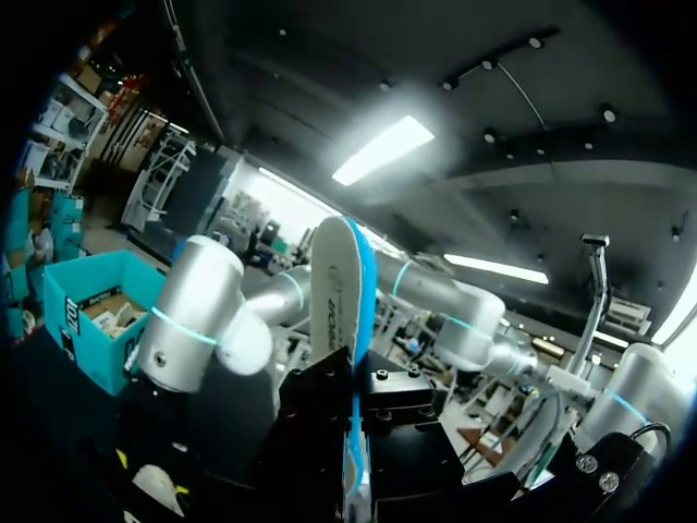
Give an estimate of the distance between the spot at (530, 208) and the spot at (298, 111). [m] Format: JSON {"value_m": 3.426}
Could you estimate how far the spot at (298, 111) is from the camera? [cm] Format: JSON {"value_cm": 276.9}
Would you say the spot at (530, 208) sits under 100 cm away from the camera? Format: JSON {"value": false}
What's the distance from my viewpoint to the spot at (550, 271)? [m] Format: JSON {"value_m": 2.849}
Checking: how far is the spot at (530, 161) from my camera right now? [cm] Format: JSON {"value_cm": 150.2}
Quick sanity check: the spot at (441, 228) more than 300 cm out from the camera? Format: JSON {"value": true}
